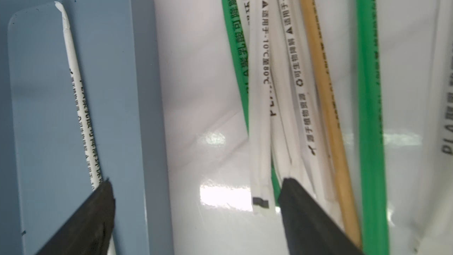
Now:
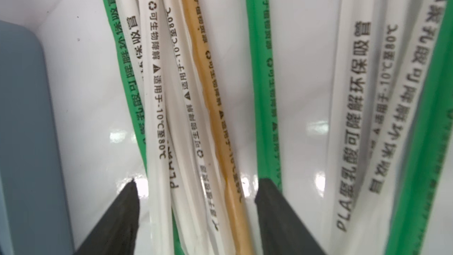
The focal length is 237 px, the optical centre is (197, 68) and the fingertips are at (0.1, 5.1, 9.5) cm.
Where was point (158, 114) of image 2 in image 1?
[264, 44]
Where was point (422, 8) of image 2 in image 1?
out of view
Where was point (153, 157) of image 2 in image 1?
[255, 84]
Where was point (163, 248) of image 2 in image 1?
[261, 169]
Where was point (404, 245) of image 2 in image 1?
out of view
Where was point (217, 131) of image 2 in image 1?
[318, 62]
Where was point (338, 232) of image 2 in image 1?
[444, 156]
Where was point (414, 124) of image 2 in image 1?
out of view
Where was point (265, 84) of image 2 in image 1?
[368, 17]
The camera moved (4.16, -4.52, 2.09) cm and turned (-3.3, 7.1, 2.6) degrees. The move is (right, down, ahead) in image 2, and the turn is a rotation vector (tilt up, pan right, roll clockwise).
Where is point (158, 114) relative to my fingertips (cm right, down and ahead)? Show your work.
Match in image 1: (264, 44)
Lens distortion: small
With the camera's turn undone = (264, 44) rotated by (3.3, -7.1, -2.6) degrees = (232, 29)
Parallax in y = 29 - 114 = -85 px
Pixels from centre = 29 - 68 = -39 px
Depth = (focal length * move down - pixels from centre * move ahead) / parallax = (237 * (-4.52) - (-39) * 2.09) / (-85) = (-1071.24 - (-81.51)) / (-85) = -989.73 / (-85) = 11.6 cm
Right of the camera: about -1.9 cm
Down from the camera: about 2.1 cm
Offset = (right, down, depth) - fingertips = (-1.9, 2.1, 11.6) - (0.1, 5.1, 9.5) = (-2.0, -3.0, 2.1) cm
Between the fingers? no
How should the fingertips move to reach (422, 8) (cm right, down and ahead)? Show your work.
Match in image 1: out of view, so can't triangulate
Depth: about 9.9 cm
Right of the camera: about 9.4 cm
Down from the camera: about -2.3 cm
Offset = (right, down, depth) - fingertips = (9.4, -2.3, 9.9) - (0.1, 5.1, 9.5) = (9.3, -7.4, 0.4) cm
Between the fingers? no
